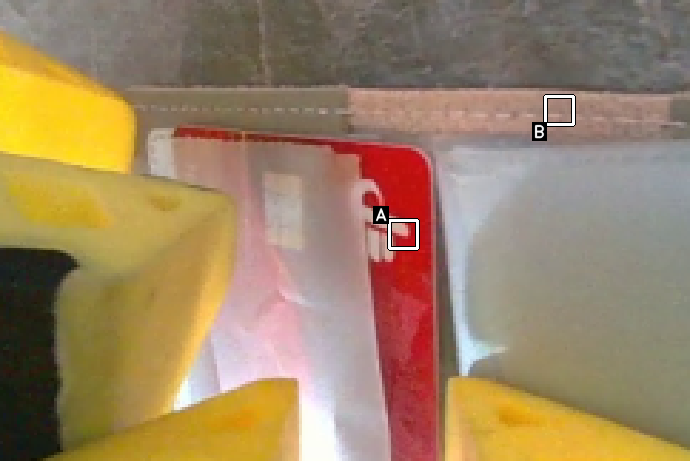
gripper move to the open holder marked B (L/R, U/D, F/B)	right 2.1 cm, then up 3.7 cm, then forward 0.9 cm
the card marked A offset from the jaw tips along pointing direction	1.2 cm
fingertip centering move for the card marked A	right 0.4 cm, then up 1.8 cm
